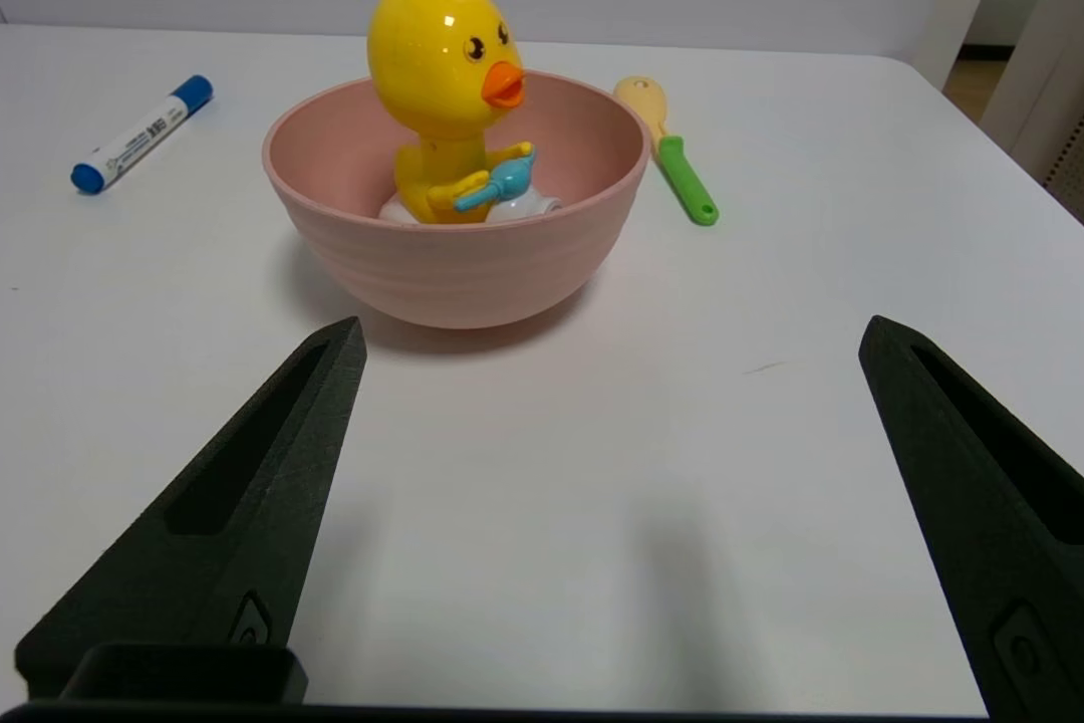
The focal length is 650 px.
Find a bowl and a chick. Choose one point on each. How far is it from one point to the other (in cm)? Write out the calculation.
Bowl: pixel (471, 274), depth ≈ 22.5 cm
Chick: pixel (444, 58), depth ≈ 22.4 cm
Difference in the image plane ≈ 7.5 cm
Depth difference = 22.5 - 22.4 = 0.1 cm
Total distance = √(difference in the image plane² + depth difference²) = √(7.5² + 0.1²) = 7.5 cm
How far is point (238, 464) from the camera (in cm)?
8.5
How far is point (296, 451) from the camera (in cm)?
8.8
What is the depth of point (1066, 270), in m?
0.34
